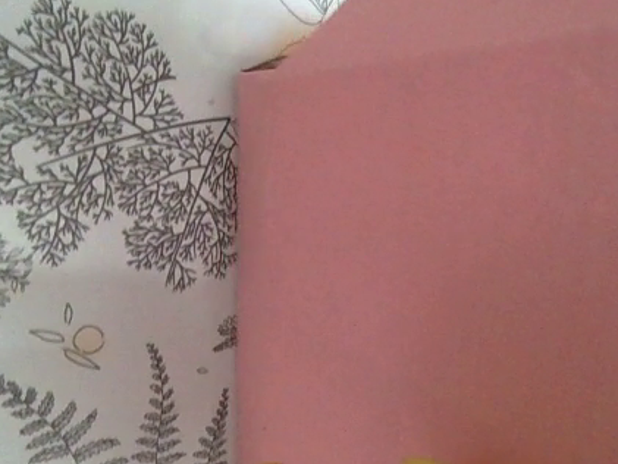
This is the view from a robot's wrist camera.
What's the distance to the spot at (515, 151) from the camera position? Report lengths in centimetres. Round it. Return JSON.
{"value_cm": 9}

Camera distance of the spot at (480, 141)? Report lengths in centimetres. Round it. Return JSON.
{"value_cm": 9}

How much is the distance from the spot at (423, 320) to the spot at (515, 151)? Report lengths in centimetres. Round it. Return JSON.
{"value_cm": 3}

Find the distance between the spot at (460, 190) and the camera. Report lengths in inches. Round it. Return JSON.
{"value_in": 4}

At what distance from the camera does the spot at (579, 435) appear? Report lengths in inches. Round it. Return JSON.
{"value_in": 3}

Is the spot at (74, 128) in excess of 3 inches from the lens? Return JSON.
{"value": true}

